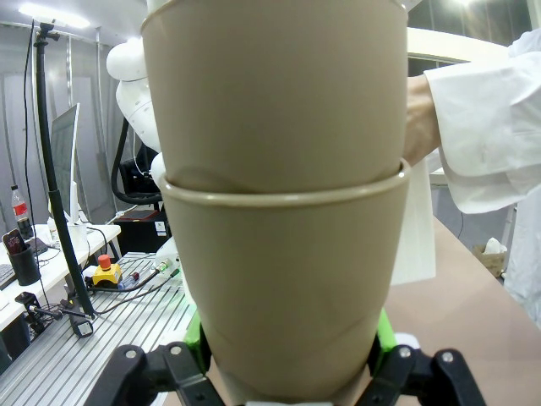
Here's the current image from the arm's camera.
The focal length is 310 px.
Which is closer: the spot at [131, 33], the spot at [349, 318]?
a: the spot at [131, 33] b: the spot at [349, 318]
b
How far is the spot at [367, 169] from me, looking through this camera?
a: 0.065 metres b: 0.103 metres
a
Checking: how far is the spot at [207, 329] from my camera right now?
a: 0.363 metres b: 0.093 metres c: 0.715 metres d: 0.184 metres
b
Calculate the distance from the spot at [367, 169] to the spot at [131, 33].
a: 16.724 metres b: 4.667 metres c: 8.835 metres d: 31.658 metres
b
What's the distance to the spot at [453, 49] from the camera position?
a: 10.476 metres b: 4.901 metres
b
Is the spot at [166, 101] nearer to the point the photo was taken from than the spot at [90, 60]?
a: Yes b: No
a
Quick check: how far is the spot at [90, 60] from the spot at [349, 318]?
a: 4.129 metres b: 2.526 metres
a
